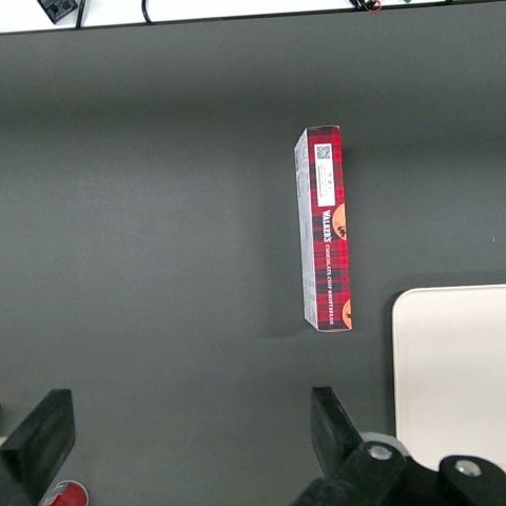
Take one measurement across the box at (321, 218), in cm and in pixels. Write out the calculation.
Actual size ~ 23.5 cm
Endpoints: (316, 126), (329, 330)
Size in pixels = sqrt((329 - 316)**2 + (330 - 126)**2) = 204 px
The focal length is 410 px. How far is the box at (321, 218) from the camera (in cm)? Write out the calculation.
Distance from the camera = focal length * actual size / size in pixels = 410 * 23.5 / 204 = 47.2 cm
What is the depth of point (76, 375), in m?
0.56
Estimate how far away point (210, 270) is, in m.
0.56
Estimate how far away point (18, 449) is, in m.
0.11
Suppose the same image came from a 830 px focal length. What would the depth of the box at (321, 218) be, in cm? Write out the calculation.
Distance from the camera = focal length * actual size / size in pixels = 830 * 23.5 / 204 = 95.6 cm
